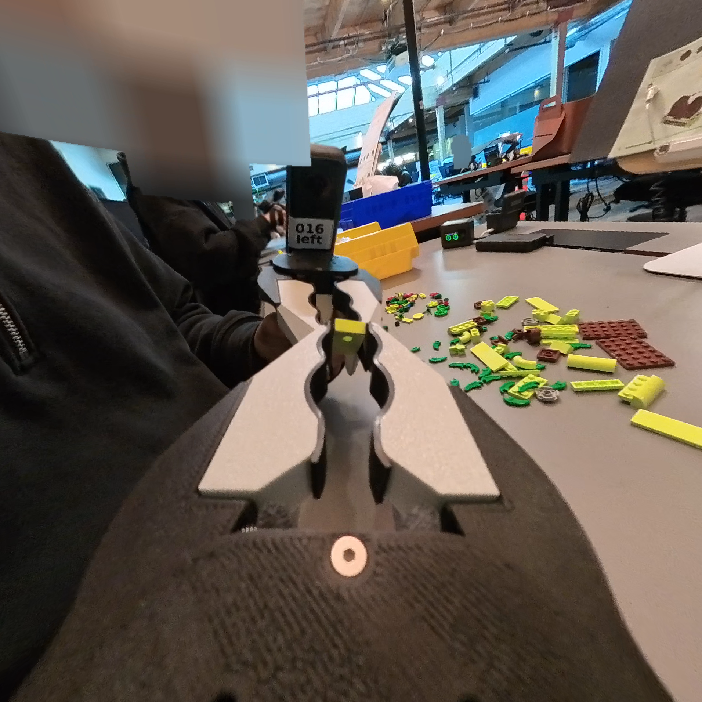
Which one is deeper in the image, point [383, 209] or point [62, 191]?
point [383, 209]
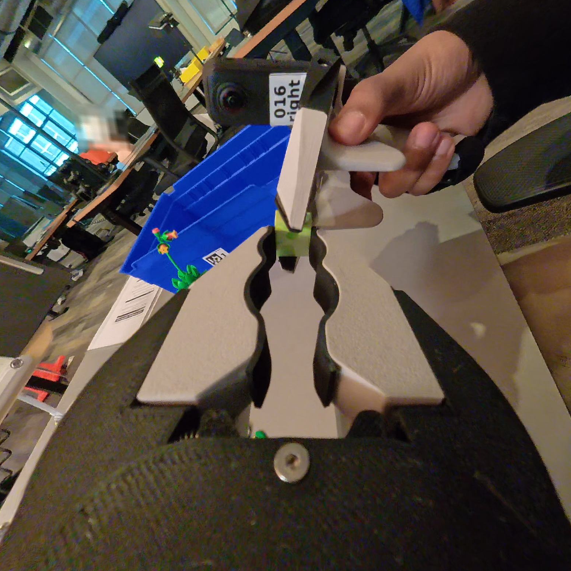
Which one is deeper in the image, point [371, 100] or point [31, 291]?
point [31, 291]
